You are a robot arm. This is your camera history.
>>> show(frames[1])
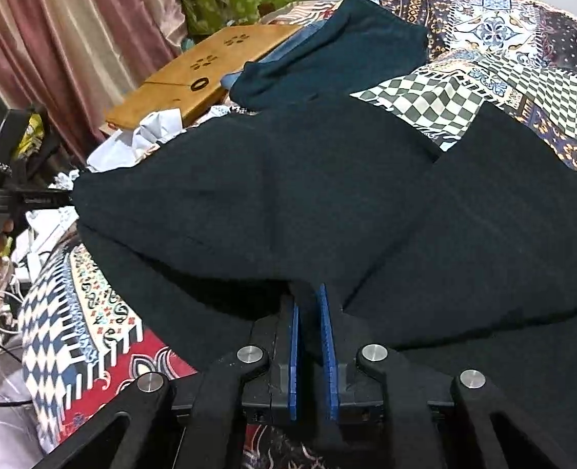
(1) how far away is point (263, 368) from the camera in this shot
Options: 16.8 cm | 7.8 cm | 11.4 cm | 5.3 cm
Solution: 7.8 cm
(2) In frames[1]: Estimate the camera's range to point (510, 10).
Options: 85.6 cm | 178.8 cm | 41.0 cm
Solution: 41.0 cm
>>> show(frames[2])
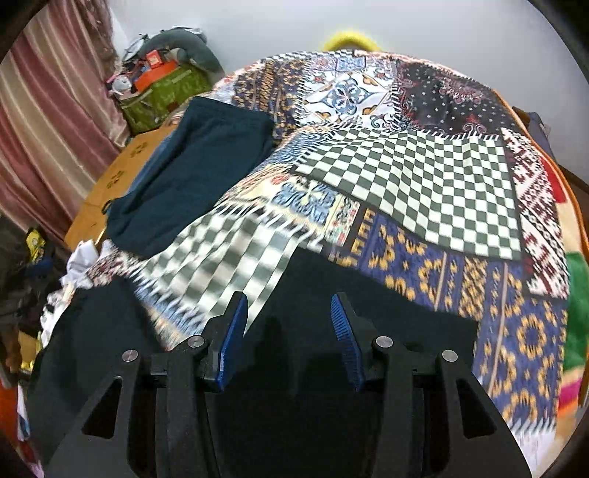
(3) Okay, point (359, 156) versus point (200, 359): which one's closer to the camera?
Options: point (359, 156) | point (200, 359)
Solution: point (200, 359)
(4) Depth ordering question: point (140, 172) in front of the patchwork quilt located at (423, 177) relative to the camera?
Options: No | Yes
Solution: No
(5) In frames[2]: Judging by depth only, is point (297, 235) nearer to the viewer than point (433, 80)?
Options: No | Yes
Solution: Yes
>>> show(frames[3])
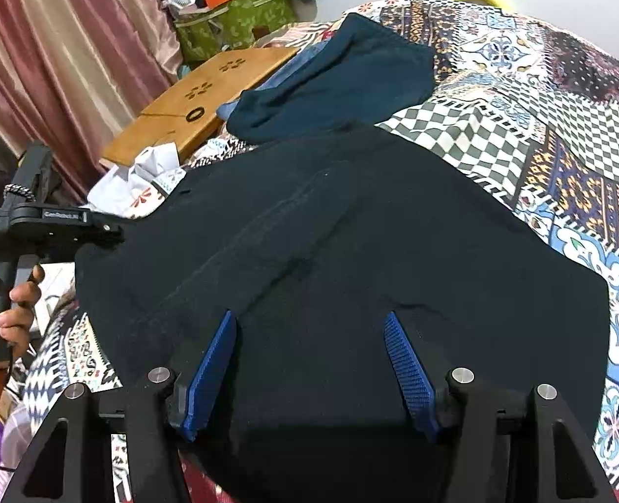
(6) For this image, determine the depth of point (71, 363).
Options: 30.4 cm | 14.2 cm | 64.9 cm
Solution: 14.2 cm
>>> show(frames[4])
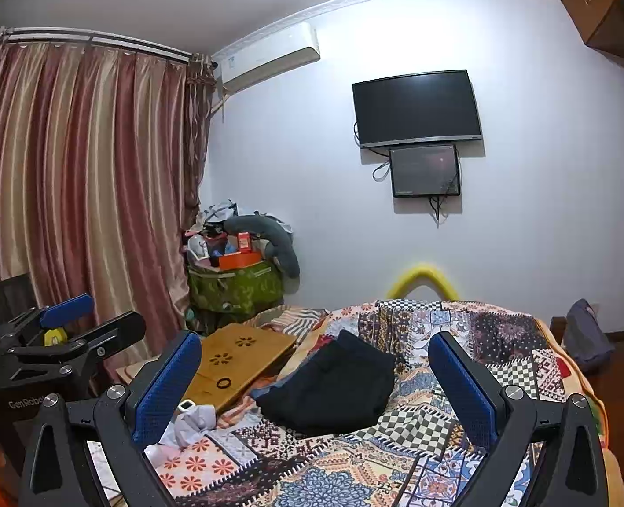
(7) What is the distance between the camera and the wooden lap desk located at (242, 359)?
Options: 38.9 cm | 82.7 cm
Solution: 82.7 cm
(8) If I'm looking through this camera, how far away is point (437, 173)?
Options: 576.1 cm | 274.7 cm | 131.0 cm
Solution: 131.0 cm
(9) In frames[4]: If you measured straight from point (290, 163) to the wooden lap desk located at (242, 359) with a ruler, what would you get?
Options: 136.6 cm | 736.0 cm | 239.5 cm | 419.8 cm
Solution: 136.6 cm
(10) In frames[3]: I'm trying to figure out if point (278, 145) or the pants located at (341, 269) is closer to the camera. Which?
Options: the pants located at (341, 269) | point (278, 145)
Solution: the pants located at (341, 269)
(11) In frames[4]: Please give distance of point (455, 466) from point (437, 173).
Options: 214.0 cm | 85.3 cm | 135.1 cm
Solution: 135.1 cm
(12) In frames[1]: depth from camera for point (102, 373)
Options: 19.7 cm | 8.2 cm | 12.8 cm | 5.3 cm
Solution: 12.8 cm
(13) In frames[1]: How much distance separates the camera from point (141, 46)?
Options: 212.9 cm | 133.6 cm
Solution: 133.6 cm
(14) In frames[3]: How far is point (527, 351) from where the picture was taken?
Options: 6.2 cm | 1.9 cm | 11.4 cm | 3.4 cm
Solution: 11.4 cm
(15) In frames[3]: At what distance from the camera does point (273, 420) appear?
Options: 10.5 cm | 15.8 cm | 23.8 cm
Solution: 10.5 cm
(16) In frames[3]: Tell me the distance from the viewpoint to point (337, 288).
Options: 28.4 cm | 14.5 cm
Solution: 14.5 cm
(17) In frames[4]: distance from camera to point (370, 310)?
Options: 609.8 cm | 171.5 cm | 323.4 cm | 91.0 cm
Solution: 91.0 cm
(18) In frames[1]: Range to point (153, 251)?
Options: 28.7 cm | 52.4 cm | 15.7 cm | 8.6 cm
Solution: 15.7 cm
